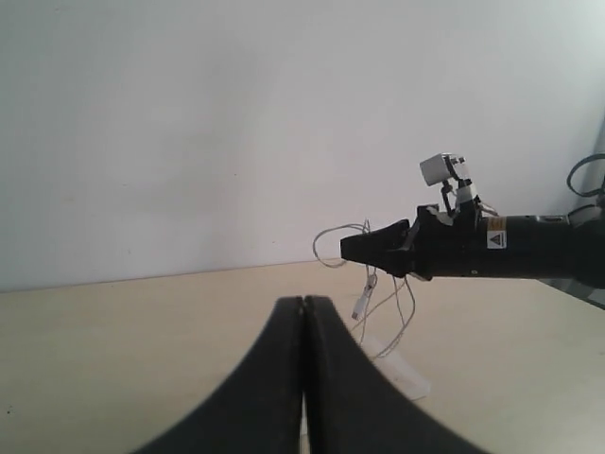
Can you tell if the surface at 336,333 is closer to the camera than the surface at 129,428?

yes

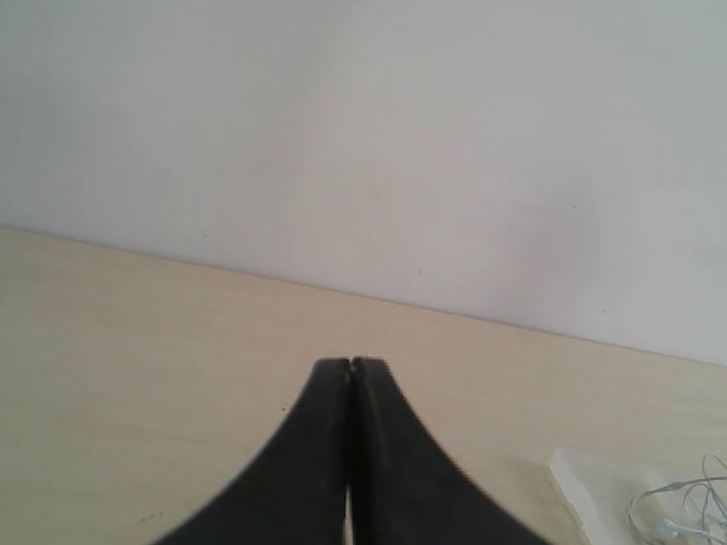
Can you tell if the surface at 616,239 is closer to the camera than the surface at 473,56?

no

